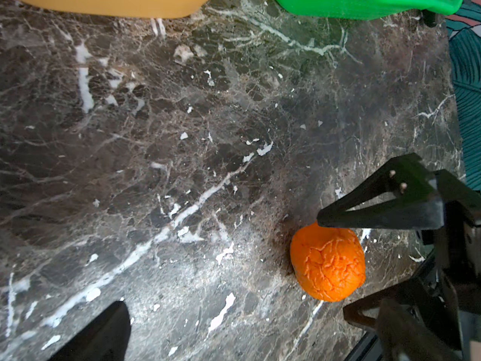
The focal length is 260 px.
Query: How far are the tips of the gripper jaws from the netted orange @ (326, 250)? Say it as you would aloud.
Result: one hundred nine millimetres
